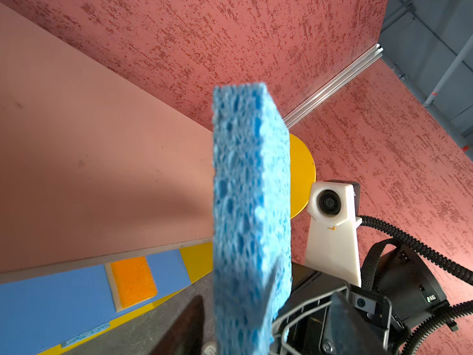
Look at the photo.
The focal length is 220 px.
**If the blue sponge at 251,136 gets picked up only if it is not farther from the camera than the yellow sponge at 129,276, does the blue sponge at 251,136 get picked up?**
yes

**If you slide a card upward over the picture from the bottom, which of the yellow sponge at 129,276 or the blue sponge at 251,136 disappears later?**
the blue sponge

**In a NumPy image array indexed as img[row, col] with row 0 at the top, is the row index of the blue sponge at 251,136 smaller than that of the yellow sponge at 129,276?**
yes

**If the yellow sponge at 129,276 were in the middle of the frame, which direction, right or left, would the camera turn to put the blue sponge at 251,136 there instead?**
right

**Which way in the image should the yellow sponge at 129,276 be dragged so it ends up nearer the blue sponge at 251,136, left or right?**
right

